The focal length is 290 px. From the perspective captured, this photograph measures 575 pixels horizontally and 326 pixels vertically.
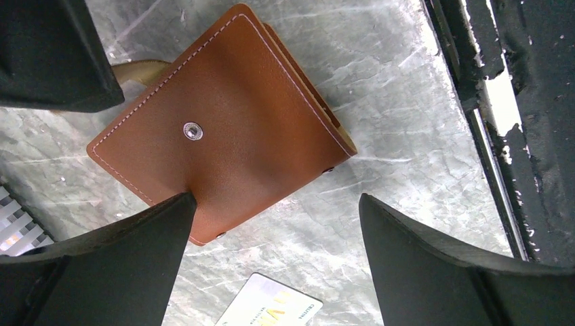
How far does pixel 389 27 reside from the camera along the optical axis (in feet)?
0.397

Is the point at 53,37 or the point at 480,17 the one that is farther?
the point at 480,17

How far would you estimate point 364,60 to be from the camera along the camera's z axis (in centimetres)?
12.8

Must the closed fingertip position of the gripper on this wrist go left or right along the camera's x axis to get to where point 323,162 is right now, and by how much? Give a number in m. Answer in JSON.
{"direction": "right", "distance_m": 0.022}

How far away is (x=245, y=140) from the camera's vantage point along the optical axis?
0.128 metres

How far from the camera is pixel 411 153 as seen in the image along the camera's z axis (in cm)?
14.6

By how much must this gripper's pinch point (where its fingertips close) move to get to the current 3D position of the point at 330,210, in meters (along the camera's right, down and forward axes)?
(0.031, 0.008, 0.016)

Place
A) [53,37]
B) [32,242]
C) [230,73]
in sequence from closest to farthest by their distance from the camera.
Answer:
[53,37]
[230,73]
[32,242]

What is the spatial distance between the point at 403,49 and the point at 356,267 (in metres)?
0.128

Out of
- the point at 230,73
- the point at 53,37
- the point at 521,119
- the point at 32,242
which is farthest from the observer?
the point at 32,242

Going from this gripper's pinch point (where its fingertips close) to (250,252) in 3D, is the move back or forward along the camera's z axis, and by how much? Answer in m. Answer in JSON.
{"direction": "forward", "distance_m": 0.034}

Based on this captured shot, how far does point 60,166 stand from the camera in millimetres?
164

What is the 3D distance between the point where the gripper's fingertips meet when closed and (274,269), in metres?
0.063

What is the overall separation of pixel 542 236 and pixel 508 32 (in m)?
0.115

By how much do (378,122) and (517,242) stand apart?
0.368 feet

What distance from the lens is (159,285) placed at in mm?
111

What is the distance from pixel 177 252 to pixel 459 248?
0.110 meters

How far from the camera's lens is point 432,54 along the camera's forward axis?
125 mm

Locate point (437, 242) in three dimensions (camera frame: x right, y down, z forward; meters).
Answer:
(0.044, 0.023, 0.086)

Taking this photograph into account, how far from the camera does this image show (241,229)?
17.6cm

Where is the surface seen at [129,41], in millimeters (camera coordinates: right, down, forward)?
(-71, -55, 131)

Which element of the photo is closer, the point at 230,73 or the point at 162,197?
the point at 230,73

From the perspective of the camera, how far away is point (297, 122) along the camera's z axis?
0.397ft

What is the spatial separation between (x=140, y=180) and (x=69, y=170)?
5.3 cm

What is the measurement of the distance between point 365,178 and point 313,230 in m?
0.044

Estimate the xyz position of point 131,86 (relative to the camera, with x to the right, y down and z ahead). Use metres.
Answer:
(-0.074, -0.038, 0.140)
